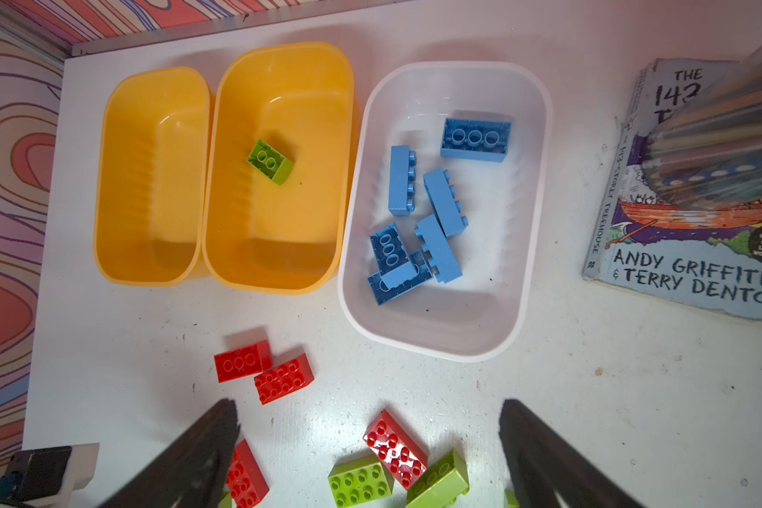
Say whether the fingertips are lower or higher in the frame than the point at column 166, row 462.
In the frame, the fingertips appear higher than the point at column 166, row 462.
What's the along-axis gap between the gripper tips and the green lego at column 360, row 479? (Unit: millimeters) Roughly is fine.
The fingertips would draw level with the green lego at column 360, row 479 after a forward move of 106 millimetres.
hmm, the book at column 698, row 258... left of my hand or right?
With respect to the fingers, the book at column 698, row 258 is located on the right.
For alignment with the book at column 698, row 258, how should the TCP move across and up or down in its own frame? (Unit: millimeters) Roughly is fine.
Aligning the claw with the book at column 698, row 258 in the gripper frame takes 280 millimetres to the right and 22 millimetres down.
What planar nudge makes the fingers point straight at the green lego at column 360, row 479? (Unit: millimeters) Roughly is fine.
For a straight-on approach to the green lego at column 360, row 479, shift the end effector 3 millimetres to the left and 246 millimetres down.
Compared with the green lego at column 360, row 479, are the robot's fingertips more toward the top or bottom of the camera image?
The robot's fingertips are nearer the top of the camera image than the green lego at column 360, row 479.
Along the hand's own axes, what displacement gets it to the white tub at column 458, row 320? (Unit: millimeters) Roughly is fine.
The TCP reaches the white tub at column 458, row 320 after a tool-frame translation of 101 millimetres to the right, 107 millimetres down and 176 millimetres forward.
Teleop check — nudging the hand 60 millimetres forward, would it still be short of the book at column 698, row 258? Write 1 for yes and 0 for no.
1
